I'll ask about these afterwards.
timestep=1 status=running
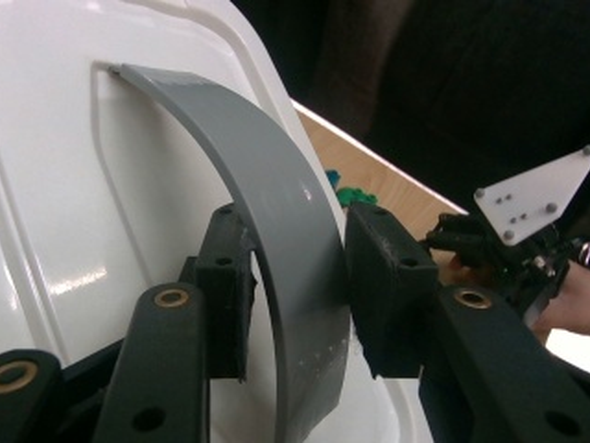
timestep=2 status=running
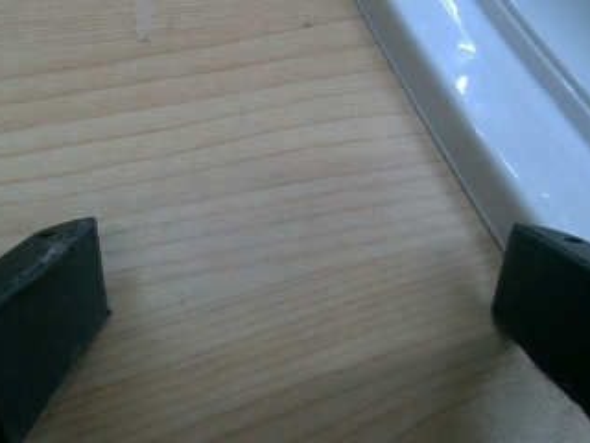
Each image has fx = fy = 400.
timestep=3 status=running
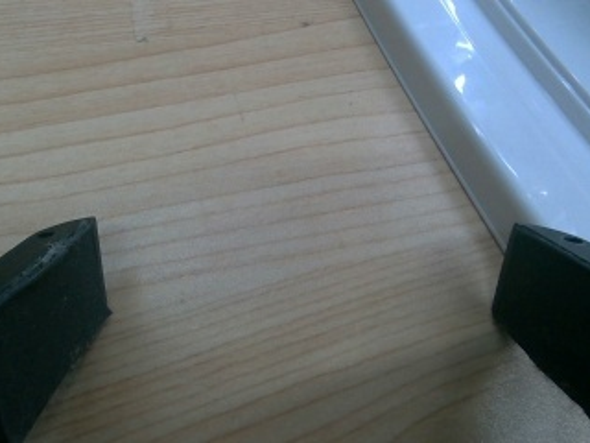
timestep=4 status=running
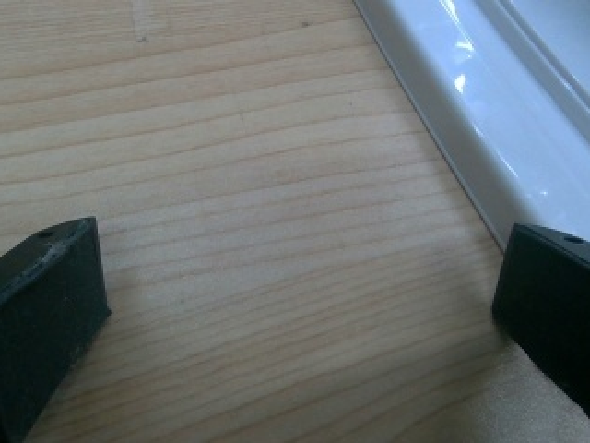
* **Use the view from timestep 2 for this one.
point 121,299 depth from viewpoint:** 0.10 m.
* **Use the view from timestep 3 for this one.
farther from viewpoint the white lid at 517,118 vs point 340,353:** The white lid at 517,118.
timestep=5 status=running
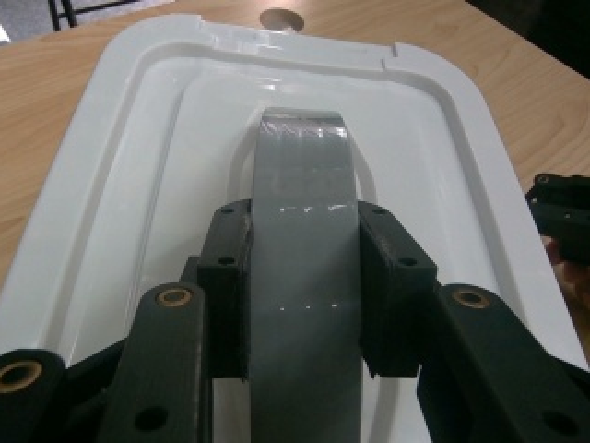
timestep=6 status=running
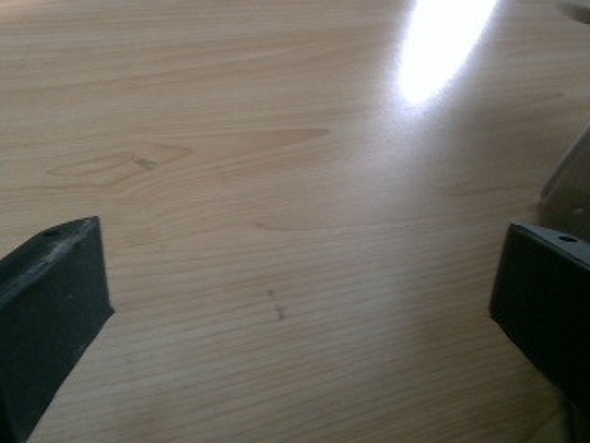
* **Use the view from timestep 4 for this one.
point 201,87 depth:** 0.12 m.
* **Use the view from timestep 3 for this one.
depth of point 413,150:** 0.12 m.
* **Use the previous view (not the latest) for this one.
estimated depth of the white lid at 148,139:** 0.15 m.
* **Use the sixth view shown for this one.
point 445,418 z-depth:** 0.13 m.
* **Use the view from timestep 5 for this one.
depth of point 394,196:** 0.16 m.
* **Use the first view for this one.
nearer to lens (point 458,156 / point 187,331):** Point 187,331.
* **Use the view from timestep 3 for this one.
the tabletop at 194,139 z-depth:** 0.12 m.
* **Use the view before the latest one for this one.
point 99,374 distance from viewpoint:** 0.06 m.
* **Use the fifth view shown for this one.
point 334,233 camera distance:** 0.10 m.
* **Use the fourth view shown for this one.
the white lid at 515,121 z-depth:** 0.12 m.
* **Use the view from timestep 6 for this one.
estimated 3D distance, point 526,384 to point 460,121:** 0.15 m.
